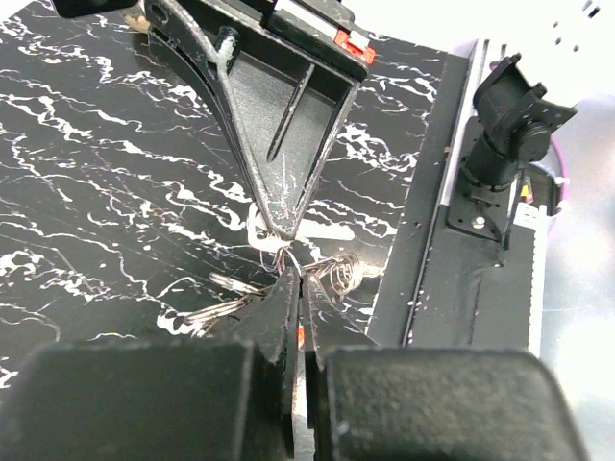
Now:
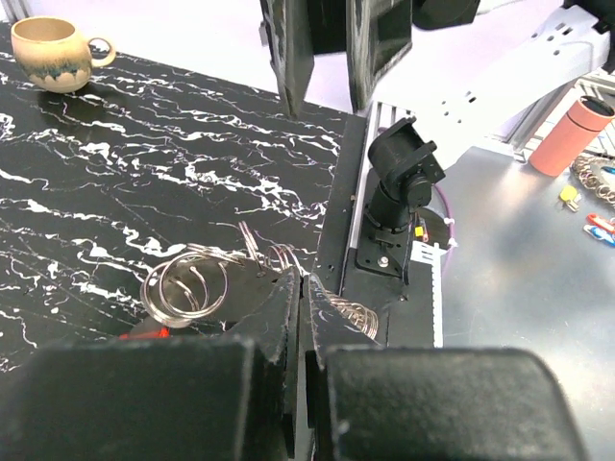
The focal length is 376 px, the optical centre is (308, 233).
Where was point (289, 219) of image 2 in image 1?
[376, 170]
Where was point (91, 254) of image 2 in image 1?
[179, 195]
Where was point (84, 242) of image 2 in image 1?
[172, 184]
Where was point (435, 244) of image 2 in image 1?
[541, 206]
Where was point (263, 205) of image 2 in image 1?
[348, 153]
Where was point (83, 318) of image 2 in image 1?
[171, 257]
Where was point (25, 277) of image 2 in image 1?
[122, 214]
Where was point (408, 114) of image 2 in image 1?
[521, 53]
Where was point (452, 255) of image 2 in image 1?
[560, 221]
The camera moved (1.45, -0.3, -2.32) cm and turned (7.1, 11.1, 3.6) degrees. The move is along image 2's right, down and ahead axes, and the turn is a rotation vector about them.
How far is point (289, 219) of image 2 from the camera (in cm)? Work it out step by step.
In image 1: (376, 170)
Lens distortion: small
With the camera's turn undone = (376, 170) rotated by (-7.1, -11.1, -3.6) degrees = (299, 216)
Disparity in x = 299 − 289 = 10 px
Pixels from centre = 299 − 308 = -9 px
Depth = (focal length × move right − pixels from centre × move ahead) ÷ disparity = (376 × 1.45 − (-9) × (-2.32)) ÷ 10 = (545.2 − 20.88) ÷ 10 = 524.32 ÷ 10 = 52.4 cm
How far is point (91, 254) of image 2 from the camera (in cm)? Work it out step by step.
In image 1: (179, 195)
Lens distortion: small
With the camera's turn undone = (179, 195) rotated by (-7.1, -11.1, -3.6) degrees = (90, 252)
Disparity in y = 252 − 254 = -2 px, too small to triangulate
Depth by eye ≈ 44.0 cm
